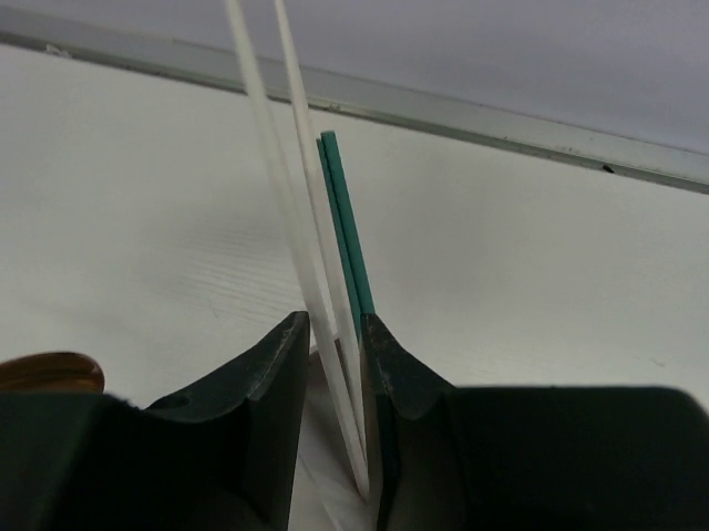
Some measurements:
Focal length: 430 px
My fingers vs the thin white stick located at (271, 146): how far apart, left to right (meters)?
Estimate: 0.044 meters to the left.

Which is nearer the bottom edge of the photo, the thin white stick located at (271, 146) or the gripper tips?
The gripper tips are closer to the bottom edge than the thin white stick located at (271, 146).

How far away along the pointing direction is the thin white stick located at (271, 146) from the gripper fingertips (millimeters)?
About 147 millimeters.

